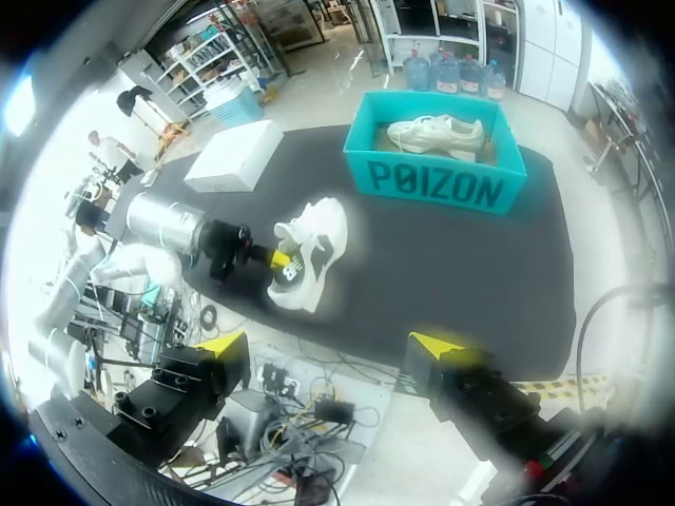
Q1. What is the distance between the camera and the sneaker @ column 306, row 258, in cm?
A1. About 44.5 centimeters.

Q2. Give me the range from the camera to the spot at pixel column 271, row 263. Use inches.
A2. About 17.4 inches.

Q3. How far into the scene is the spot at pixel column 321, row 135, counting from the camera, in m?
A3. About 0.723 meters.

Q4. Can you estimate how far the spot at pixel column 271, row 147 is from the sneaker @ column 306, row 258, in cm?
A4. About 54.5 centimeters.

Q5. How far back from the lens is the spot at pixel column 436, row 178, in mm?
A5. About 424 millimeters.

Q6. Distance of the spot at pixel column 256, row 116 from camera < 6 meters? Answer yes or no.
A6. Yes.

